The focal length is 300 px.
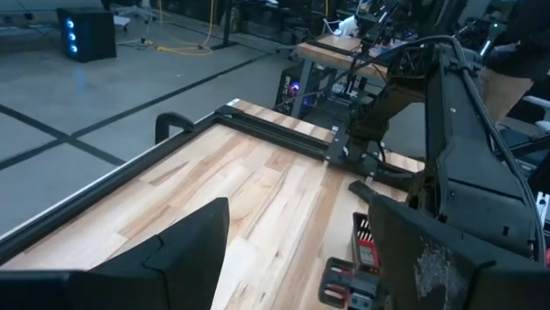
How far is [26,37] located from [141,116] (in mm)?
2379

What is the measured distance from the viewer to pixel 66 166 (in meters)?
1.782

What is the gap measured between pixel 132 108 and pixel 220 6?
314.2cm

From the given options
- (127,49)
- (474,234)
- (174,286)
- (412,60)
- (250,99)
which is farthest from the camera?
(127,49)

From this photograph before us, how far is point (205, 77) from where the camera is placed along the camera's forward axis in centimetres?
354.1

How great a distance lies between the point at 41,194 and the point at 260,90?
2441 millimetres

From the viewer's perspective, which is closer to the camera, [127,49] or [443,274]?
[443,274]

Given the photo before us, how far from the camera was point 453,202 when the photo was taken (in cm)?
20.2

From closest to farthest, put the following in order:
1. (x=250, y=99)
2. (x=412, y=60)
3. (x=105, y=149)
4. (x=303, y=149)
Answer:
(x=412, y=60) < (x=303, y=149) < (x=105, y=149) < (x=250, y=99)

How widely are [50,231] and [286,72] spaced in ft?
8.075

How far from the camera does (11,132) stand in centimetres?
195.6

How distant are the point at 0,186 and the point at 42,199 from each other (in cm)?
24.7

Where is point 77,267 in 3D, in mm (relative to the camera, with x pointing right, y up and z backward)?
(-263, -149, -388)

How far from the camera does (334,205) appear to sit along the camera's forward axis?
60.7cm

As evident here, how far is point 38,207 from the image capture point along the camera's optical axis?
4.871ft

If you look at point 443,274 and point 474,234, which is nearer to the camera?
point 443,274

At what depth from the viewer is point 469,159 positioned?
0.230m

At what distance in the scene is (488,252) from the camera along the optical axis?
0.063 metres

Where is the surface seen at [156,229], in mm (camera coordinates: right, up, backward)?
(-189, -119, -469)

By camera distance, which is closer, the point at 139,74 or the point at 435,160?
the point at 435,160

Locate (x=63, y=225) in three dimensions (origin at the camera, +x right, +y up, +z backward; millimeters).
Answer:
(-318, -105, -440)

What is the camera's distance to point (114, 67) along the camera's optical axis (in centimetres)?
327.6

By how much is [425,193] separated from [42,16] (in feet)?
15.048
